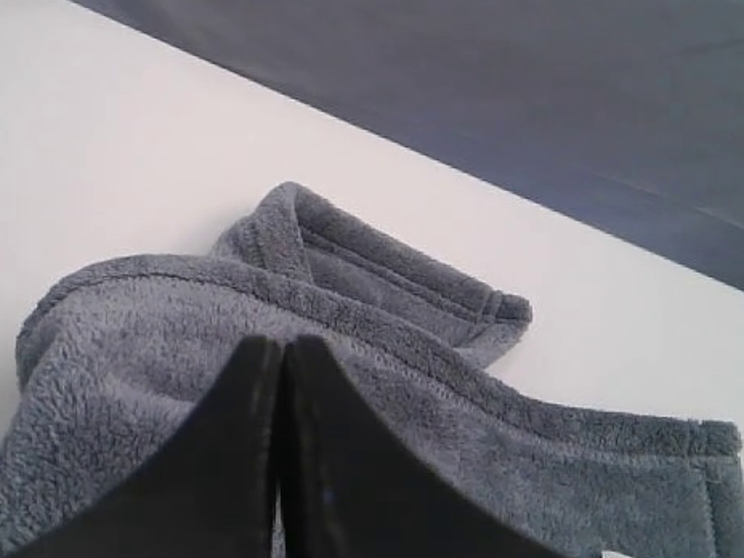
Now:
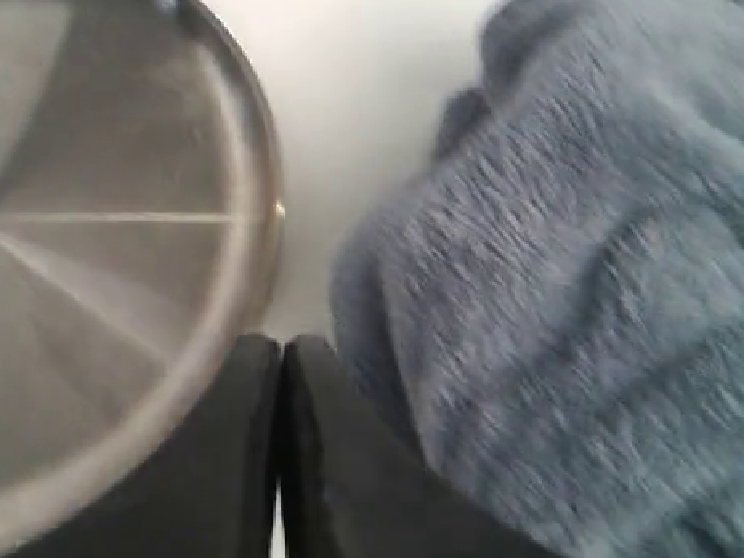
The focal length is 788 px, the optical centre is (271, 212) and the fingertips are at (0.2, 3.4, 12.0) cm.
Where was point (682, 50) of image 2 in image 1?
[136, 340]
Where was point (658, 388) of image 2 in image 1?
out of view
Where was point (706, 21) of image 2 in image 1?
[156, 307]
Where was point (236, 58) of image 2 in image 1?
out of view
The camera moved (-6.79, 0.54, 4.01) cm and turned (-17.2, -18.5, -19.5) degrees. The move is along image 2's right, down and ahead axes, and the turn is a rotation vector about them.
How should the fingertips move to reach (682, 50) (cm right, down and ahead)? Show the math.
Same point in image 1: (136, 340)
Lens distortion: small
Without the rotation = (136, 340) rotated by (17.2, 18.5, 19.5) degrees = (395, 95)
Shift in x = 395 - 682 = -287 px
Pixels from centre = 395 - 271 = 124 px
Depth = (focal length * move right - pixels from centre * move ahead) / shift = (788 * (-6.79) - 124 * 4.01) / (-287) = (-5350.52 - 497.24) / (-287) = -5847.76 / (-287) = 20.4 cm
Right of the camera ≈ 10.5 cm
Down from the camera ≈ -4.1 cm
From the fingertips = (right, down, depth) - fingertips = (10.5, -4.1, 20.4) - (0.2, 3.4, 12.0) = (10.3, -7.5, 8.4) cm
Between the fingers? no
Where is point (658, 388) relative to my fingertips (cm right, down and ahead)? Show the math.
Same point in image 1: out of view, so can't triangulate
Estimated depth ≈ 17.1 cm
Right of the camera = (x - centre x) * depth / focal length = (658 - 271) * 17.1 / 788 = 8.4 cm
Down from the camera = (y - centre y) * depth / focal length = (388 - 212) * 17.1 / 788 = 3.8 cm
From the fingertips = (right, down, depth) - fingertips = (8.4, 3.8, 17.1) - (0.2, 3.4, 12.0) = (8.2, 0.4, 5.1) cm
Between the fingers? no
